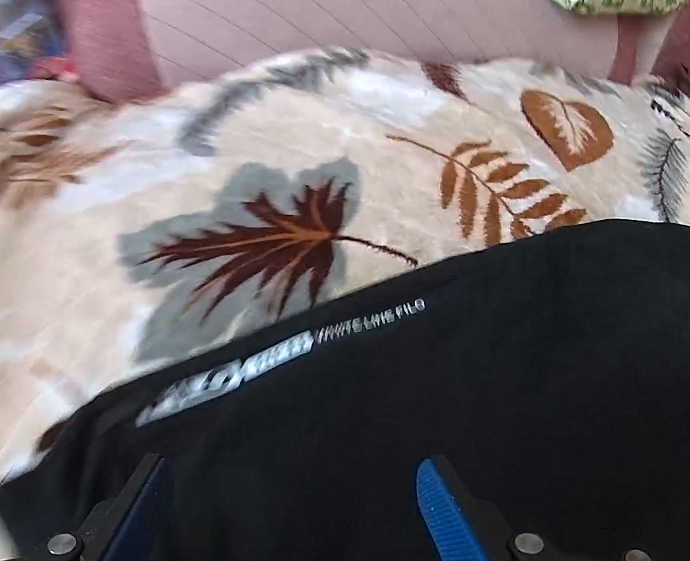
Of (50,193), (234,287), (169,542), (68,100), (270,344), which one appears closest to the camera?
(169,542)

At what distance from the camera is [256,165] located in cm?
25.6

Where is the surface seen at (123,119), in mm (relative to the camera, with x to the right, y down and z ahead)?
(-188, -152, 306)

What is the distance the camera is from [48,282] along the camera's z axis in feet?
0.63

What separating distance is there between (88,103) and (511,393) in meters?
0.43

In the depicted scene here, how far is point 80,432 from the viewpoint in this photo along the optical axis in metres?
0.13

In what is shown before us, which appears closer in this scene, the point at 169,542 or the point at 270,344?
the point at 169,542

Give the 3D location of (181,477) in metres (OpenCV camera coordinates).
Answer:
(-0.061, 0.073, 0.132)

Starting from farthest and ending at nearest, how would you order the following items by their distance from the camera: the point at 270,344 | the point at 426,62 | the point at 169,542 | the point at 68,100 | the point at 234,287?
the point at 426,62
the point at 68,100
the point at 234,287
the point at 270,344
the point at 169,542

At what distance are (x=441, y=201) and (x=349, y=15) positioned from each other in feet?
0.86

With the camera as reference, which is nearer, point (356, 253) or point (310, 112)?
point (356, 253)

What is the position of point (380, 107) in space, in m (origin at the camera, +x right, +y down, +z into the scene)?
(0.031, -0.140, 0.308)

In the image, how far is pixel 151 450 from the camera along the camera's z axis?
0.13 metres

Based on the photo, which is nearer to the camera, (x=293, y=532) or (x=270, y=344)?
(x=293, y=532)

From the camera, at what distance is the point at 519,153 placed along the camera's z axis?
0.937 ft

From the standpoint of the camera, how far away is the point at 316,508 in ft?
0.43

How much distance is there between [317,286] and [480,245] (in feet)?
0.33

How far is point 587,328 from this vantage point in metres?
0.19

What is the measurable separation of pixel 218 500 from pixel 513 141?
1.020 feet

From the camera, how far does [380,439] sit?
0.489 ft

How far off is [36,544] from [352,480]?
13.0 centimetres

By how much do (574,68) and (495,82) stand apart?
0.21m

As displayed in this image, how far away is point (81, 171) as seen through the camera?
0.26 m
